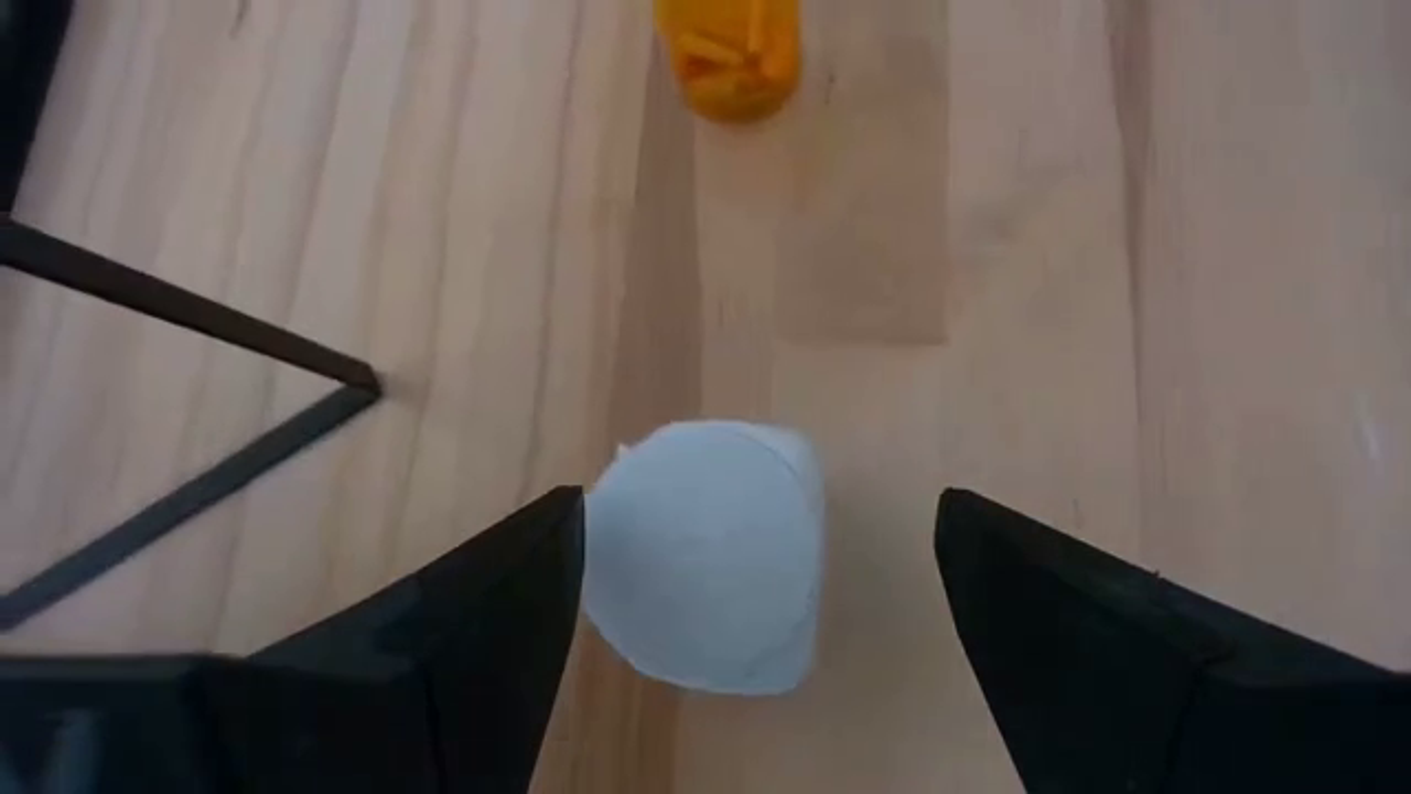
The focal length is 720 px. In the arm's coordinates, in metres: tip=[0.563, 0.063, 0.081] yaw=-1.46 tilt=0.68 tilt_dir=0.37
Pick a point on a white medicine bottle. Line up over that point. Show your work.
White medicine bottle: pixel (706, 556)
Where the gripper would land: (776, 527)
Error right in the image ≈ -0.010 m
Error up in the image ≈ -0.004 m
Image right, in the arm's axes = (cos(yaw), sin(yaw)) = (cos(-1.46), sin(-1.46)) = (0.111, -0.994)
Image up, in the arm's axes = (-sin(yaw), cos(yaw)) = (0.994, 0.111)
Move = error right × image right + error up × image up = -0.010 × (0.111, -0.994) + (-0.004) × (0.994, 0.111) = (-0.005, 0.009) m
New position = tip + move = (0.563, 0.063) + (-0.005, 0.009) = (0.558, 0.072) m
Length of the move = √((-0.005)² + 0.009²) = 0.010 m
Lined up before the move (within 0.02 m)? 0.010 < 0.02, so yes
